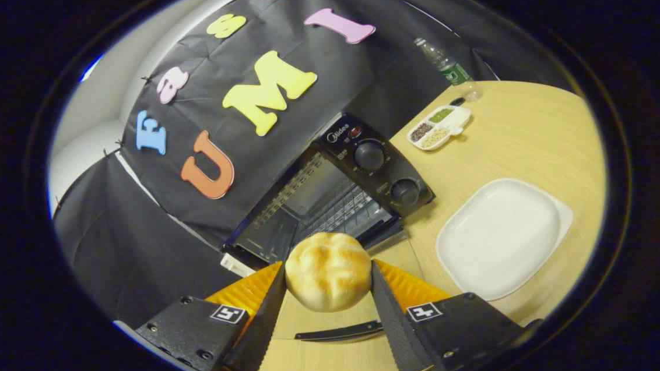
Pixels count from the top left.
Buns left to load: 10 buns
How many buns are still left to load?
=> 10 buns.
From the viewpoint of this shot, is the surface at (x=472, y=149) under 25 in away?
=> yes
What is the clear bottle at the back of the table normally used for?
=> It is normally used for holding a drink such as water.
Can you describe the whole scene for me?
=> A gripper with orange and black fingers is holding a round, golden-topped bun in front of a black Midea oven. To the right are an empty white plate, a small divided dish of food and a clear bottle. Colourful letters are stuck to a black cloth behind them.
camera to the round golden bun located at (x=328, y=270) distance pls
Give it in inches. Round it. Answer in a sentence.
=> Relative to the camera, the round golden bun located at (x=328, y=270) sits at a depth of 5 in.
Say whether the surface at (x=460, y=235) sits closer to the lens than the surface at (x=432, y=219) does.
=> yes
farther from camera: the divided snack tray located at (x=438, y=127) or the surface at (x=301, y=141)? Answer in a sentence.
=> Given the divided snack tray located at (x=438, y=127) and the surface at (x=301, y=141), the farther one from the lens is the surface at (x=301, y=141).
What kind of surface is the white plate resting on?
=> A light wood-coloured tabletop.
